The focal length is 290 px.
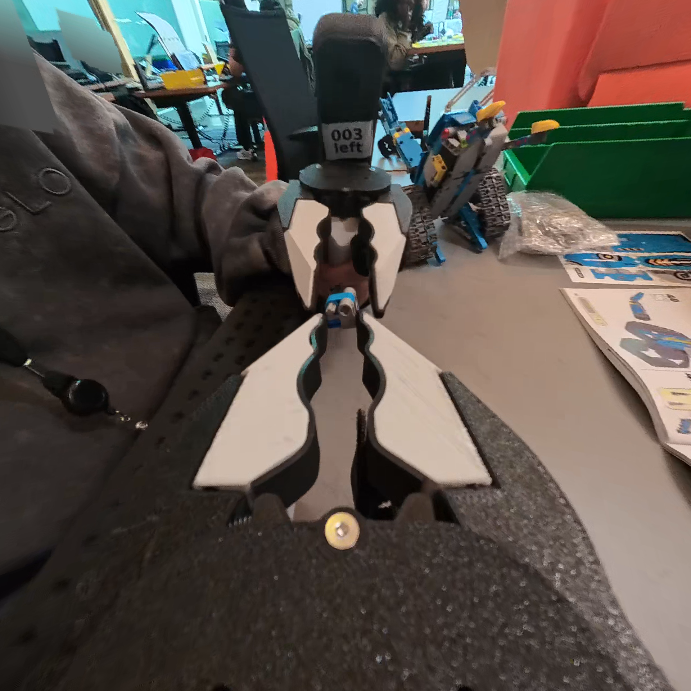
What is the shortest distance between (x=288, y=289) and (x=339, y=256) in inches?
4.71

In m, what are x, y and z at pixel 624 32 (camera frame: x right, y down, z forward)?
(0.415, -0.466, 0.431)

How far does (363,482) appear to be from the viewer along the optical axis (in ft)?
0.668

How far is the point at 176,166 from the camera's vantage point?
34.6 cm

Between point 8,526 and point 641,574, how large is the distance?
0.378 m

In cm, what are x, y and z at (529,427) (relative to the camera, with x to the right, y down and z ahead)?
(14.2, 6.4, 22.4)

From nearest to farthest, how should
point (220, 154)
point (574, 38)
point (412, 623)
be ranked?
point (412, 623)
point (574, 38)
point (220, 154)

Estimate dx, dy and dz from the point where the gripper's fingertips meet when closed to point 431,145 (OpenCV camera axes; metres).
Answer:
(0.102, -0.220, 0.189)

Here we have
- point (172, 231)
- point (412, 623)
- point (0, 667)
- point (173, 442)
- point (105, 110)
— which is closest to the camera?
point (412, 623)

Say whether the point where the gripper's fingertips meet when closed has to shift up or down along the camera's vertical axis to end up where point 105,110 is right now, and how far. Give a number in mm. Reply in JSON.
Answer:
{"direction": "up", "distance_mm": 227}

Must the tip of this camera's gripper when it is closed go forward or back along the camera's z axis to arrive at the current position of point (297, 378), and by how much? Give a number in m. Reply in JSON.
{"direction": "back", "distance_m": 0.060}

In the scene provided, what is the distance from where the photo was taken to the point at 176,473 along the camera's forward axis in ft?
0.214

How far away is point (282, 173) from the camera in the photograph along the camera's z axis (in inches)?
44.03

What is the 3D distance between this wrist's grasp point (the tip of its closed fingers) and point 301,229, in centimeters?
7.6

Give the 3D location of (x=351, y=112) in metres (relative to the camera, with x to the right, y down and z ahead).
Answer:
(0.004, -0.166, 0.207)

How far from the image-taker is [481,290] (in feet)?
1.129

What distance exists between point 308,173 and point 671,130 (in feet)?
2.215

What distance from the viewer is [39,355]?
242mm

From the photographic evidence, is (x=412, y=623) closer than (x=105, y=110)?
Yes

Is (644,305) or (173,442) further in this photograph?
(644,305)

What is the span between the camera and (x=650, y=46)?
442mm

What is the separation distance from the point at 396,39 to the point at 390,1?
0.239 metres

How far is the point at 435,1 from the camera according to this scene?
424.6 cm

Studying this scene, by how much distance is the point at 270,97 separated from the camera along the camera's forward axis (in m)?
1.036

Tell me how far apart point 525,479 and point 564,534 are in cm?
1.1

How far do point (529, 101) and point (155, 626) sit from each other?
0.875 m

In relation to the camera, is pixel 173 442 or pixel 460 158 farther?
pixel 460 158
